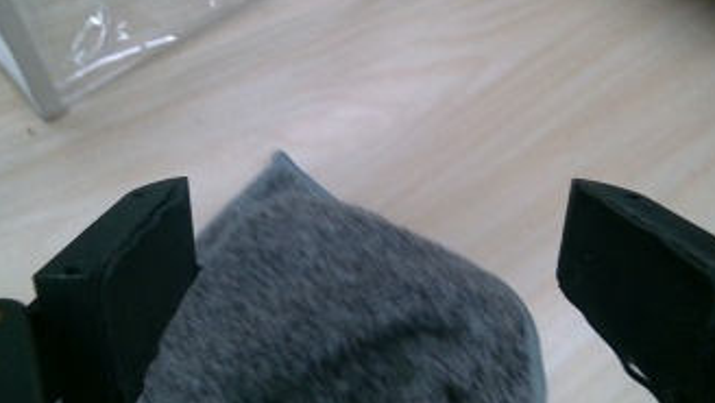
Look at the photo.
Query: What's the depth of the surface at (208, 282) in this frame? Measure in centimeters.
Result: 18.0
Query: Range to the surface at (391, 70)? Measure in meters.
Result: 0.236
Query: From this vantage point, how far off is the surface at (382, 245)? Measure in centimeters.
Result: 19.4
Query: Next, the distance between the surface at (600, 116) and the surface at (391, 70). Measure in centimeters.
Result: 11.0
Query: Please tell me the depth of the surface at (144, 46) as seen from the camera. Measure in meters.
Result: 0.219
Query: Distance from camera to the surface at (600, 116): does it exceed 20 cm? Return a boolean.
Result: true
